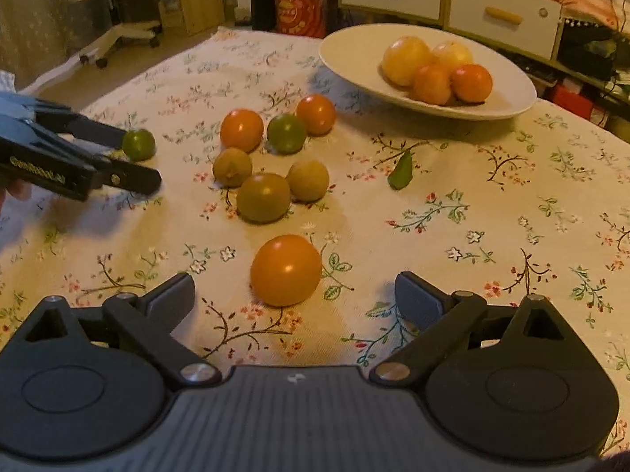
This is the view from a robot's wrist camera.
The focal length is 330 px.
<question>Which one is closer to the lens, the green leaf at pixel (333, 293) or the orange fruit at pixel (242, 127), in this image?</question>
<answer>the green leaf</answer>
<question>Please report the distance between the lens and the white plate at pixel (353, 53).</question>
<answer>around 30.9 cm</answer>
<question>the green fruit at pixel (286, 133) how wide</question>
<answer>around 2.9 cm</answer>
<question>distance from camera to the green fruit at pixel (286, 133)?</question>
<answer>around 23.2 cm</answer>
